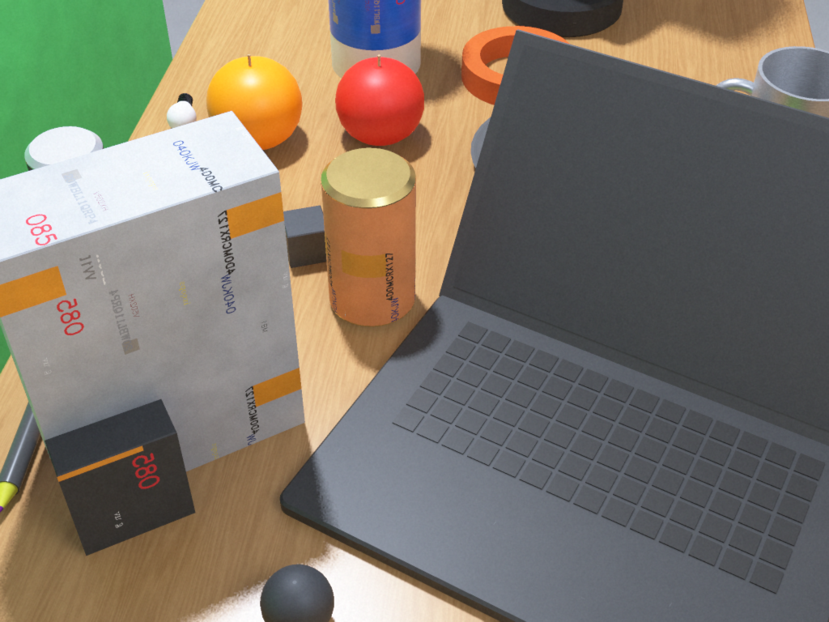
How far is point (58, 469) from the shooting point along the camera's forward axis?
24.53 inches

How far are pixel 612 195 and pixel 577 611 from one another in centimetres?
28.8

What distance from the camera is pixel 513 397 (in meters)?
0.754

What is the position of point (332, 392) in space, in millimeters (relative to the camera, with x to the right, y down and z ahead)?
(-58, 58, 774)

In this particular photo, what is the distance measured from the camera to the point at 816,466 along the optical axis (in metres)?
0.713

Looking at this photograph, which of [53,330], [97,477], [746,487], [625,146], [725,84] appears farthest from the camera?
[725,84]

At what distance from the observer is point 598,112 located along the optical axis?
75.9cm

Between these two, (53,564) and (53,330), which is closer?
(53,330)

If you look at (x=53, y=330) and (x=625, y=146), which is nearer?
(x=53, y=330)

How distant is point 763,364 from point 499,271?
0.646 ft

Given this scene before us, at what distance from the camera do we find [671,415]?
743 millimetres

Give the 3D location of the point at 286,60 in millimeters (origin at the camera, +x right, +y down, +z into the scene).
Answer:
(-127, -249, 1087)

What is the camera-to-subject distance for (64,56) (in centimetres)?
137.5

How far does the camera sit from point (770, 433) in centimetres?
73.3

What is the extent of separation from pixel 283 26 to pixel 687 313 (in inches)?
22.92

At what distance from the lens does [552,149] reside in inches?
30.58

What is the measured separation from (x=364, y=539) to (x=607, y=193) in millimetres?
293
